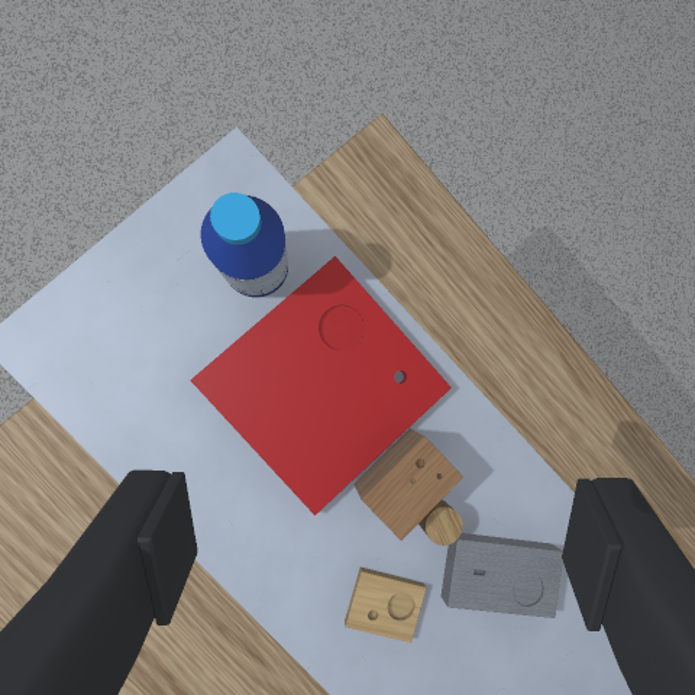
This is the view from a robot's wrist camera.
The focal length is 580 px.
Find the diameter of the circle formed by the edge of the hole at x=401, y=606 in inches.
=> 1
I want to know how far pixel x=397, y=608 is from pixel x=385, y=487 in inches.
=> 5
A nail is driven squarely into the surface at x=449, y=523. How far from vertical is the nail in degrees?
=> 0
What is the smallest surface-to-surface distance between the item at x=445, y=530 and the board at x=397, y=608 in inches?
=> 2
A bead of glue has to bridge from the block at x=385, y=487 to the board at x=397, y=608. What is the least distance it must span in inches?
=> 2
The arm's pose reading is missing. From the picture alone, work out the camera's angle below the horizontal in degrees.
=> 85
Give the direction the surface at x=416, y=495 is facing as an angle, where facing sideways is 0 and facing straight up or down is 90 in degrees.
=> 90
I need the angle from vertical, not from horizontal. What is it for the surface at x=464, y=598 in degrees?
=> 90
